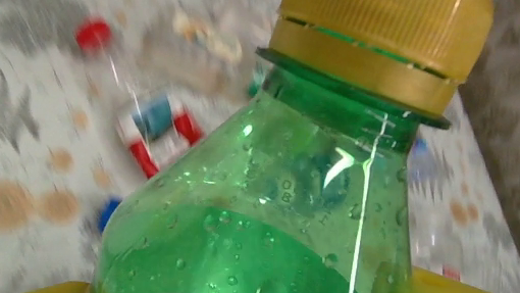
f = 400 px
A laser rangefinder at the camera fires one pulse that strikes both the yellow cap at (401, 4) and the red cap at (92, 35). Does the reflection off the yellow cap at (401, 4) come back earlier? Yes
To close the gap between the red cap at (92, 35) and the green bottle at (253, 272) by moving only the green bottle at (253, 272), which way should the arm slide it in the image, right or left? Left
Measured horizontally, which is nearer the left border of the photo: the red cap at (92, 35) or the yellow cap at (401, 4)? The red cap
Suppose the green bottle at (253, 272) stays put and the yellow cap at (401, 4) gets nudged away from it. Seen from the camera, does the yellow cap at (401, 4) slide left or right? Right
